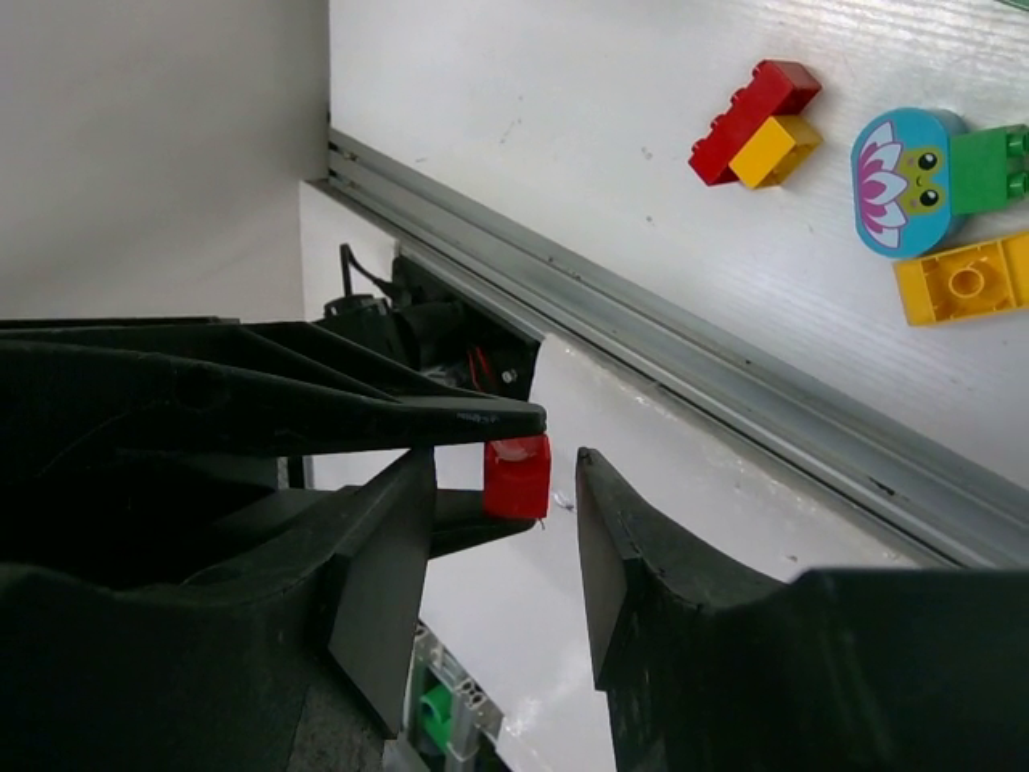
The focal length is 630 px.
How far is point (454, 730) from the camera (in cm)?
82.5
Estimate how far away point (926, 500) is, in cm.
34.0
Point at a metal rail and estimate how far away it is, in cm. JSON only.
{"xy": [959, 515], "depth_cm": 33.0}
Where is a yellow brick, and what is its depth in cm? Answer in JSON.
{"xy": [783, 140], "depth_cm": 30.2}
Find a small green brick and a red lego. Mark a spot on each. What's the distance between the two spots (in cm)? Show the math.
Small green brick: at (988, 160), depth ≈ 24.7 cm
Red lego: at (780, 89), depth ≈ 29.6 cm
Gap in the image plane ≈ 8.1 cm
Depth gap = 29.6 − 24.7 = 4.9 cm
Distance = √(gap in the image plane² + depth gap²) = √(8.1² + 4.9²) = 9.5 cm
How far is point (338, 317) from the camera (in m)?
0.477
